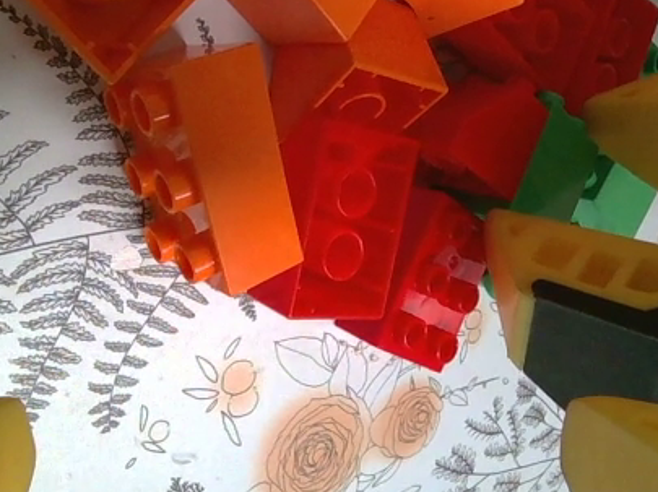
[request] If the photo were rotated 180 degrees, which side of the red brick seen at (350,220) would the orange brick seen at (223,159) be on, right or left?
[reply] Right
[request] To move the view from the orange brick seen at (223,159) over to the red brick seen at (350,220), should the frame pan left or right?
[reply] Right
